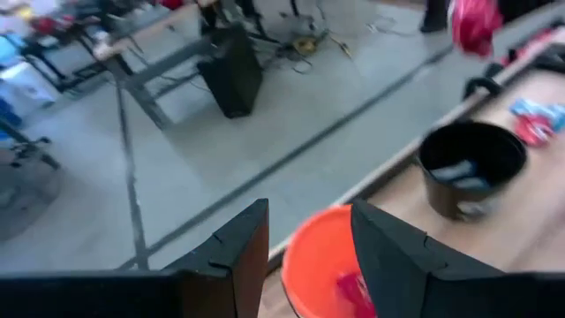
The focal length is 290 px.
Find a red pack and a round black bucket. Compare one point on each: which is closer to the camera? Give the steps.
Red pack: at (475, 17), depth ≈ 24.9 cm
Round black bucket: at (471, 155), depth ≈ 51.5 cm
Depths: 24.9 < 51.5
Closer: red pack
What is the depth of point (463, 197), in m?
0.42
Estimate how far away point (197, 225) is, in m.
1.84
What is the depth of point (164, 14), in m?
2.36
